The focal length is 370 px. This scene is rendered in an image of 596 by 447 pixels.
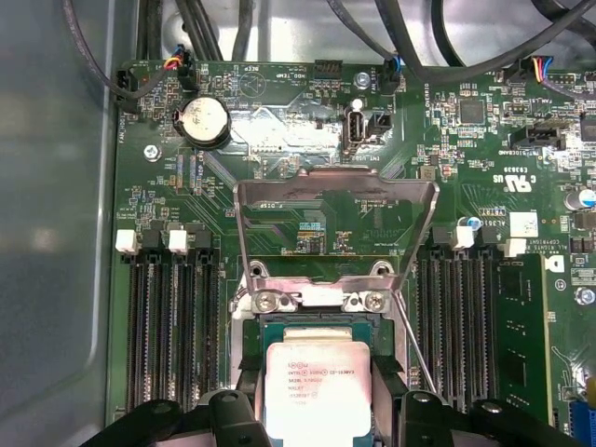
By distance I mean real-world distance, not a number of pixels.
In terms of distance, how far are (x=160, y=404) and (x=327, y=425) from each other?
72 mm

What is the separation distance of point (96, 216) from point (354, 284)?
0.11m

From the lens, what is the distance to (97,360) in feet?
0.50

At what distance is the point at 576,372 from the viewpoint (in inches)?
6.50

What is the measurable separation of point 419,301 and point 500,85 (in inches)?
4.38

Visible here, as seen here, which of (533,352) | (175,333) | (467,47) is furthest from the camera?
(467,47)

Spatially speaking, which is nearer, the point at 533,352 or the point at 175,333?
the point at 533,352

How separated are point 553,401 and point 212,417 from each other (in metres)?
0.16

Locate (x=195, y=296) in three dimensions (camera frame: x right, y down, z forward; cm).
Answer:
(-4.5, 3.0, 16.0)

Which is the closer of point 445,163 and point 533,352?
point 533,352

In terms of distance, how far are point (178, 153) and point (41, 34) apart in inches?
2.50

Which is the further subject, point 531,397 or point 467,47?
point 467,47

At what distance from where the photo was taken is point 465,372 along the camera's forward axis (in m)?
0.16

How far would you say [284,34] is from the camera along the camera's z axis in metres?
0.19

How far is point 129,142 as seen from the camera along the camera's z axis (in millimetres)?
166

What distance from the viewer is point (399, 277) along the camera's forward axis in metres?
0.16

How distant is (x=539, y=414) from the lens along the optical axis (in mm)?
134

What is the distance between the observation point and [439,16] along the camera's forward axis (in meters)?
0.18

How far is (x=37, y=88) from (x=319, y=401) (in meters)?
0.15

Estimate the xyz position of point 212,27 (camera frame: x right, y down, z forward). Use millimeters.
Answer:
(-44, -104, 189)

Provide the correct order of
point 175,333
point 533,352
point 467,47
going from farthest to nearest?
point 467,47 > point 175,333 > point 533,352

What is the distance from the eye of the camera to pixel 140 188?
0.17 metres

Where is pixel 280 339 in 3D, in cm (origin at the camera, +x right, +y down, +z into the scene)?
(-0.7, 4.6, 15.4)
